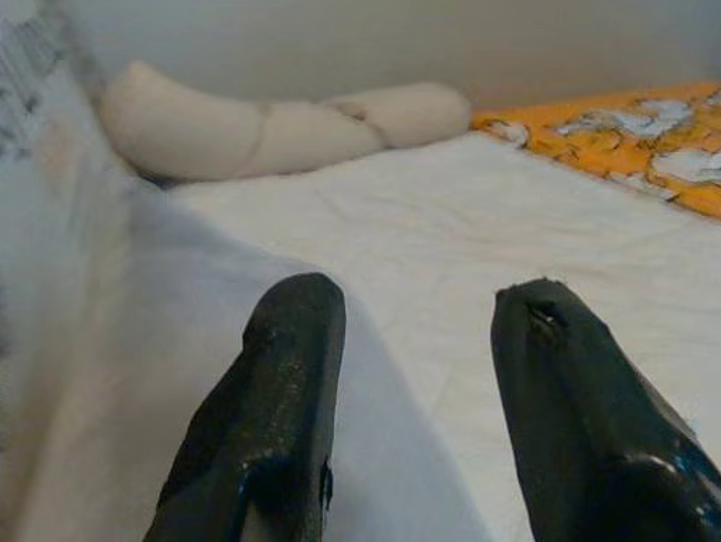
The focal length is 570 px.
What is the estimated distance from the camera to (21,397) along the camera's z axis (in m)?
0.24

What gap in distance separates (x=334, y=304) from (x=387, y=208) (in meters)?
0.79

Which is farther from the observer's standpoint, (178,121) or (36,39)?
(178,121)

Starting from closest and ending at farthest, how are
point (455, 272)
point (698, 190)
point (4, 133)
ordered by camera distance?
point (4, 133)
point (455, 272)
point (698, 190)

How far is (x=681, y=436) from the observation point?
0.208 ft

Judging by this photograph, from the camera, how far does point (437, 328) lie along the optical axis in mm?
598

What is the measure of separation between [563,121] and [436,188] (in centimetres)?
45.9

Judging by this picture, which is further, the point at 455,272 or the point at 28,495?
the point at 455,272

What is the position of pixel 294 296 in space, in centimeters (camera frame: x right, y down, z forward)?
(-1.0, 0.4, 8.9)

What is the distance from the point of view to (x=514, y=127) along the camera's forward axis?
118.3 cm

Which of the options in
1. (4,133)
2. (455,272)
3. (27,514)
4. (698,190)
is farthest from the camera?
(698,190)

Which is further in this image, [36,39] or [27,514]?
[36,39]

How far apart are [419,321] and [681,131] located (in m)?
0.83

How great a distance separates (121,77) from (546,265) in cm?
72.3

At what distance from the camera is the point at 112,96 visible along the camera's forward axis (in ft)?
2.93

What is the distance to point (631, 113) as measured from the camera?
4.101ft

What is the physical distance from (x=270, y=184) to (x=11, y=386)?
778mm

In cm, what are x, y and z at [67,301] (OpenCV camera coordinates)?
(-17.3, 1.8, 34.0)

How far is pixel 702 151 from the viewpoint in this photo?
1.00 meters

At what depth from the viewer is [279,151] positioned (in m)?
1.01

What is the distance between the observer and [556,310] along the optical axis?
8.3 centimetres

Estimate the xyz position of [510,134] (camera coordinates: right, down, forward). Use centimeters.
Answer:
(30.7, -27.9, 115.8)

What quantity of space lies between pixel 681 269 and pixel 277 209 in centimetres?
56.5
